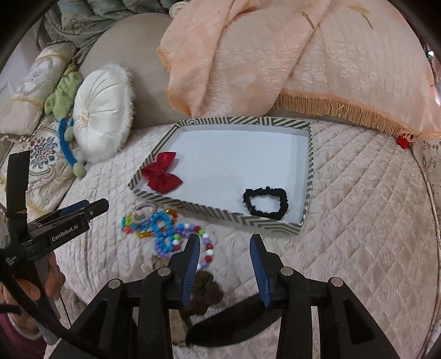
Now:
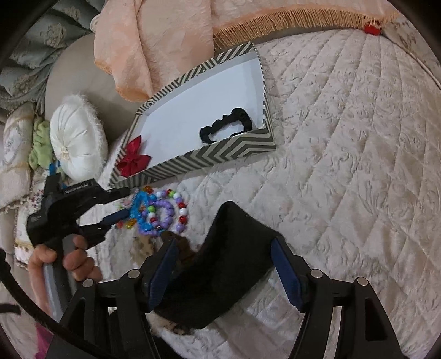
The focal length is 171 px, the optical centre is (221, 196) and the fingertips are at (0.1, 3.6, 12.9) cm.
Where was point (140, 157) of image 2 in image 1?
[170, 176]
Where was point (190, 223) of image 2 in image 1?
[214, 263]
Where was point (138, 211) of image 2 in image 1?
[157, 229]
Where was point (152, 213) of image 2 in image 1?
[176, 241]
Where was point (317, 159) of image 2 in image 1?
[320, 253]
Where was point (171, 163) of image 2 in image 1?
[208, 209]
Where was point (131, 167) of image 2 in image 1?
[158, 182]
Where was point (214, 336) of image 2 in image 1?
[211, 352]
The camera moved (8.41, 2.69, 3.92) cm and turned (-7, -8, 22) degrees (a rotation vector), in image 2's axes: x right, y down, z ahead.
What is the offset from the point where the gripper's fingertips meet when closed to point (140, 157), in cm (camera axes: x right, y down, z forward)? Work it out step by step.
Same point in image 1: (170, 176)
Lens distortion: too large to triangulate
Depth by eye ≈ 28.7 cm
Right of the camera ≈ -15.3 cm
Down from the camera ≈ -7.2 cm
Offset = (right, down, depth) - fingertips = (-15.3, -7.2, 28.7) - (0.1, 3.6, 12.9) = (-15.4, -10.8, 15.8) cm
If I closed now, would that point be between the fingertips? no
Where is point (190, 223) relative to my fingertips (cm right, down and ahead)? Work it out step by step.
Same point in image 1: (214, 263)
Lens distortion: small
Corrected for the turn = (214, 263) rotated by (7, 8, -22) degrees = (258, 234)
Shift in x = 258 - 190 = 68 px
Pixels from centre = 258 - 221 = 37 px
Depth = (focal length · move right - pixels from centre · move ahead) / shift = (171 · 8.41 - 37 · 3.92) / 68 = (1438.11 - 145.04) / 68 = 1293.07 / 68 = 19.0 cm
Right of the camera ≈ -3.6 cm
Down from the camera ≈ 3.1 cm
Offset = (right, down, depth) - fingertips = (-3.6, 3.1, 19.0) - (0.1, 3.6, 12.9) = (-3.7, -0.5, 6.1) cm
If I closed now, would that point be between the fingertips? no
